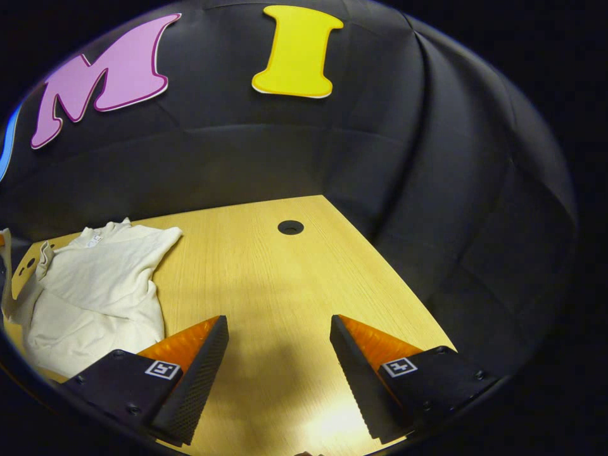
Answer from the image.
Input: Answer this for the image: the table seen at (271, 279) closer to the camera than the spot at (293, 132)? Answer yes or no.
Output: yes
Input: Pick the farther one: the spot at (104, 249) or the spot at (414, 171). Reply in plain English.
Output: The spot at (414, 171), I'd say.
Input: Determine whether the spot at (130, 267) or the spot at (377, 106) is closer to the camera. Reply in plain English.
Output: Should be the spot at (130, 267).
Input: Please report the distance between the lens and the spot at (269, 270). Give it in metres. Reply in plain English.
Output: Close to 0.333 m.
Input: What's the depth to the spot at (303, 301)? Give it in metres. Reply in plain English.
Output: About 0.285 m.
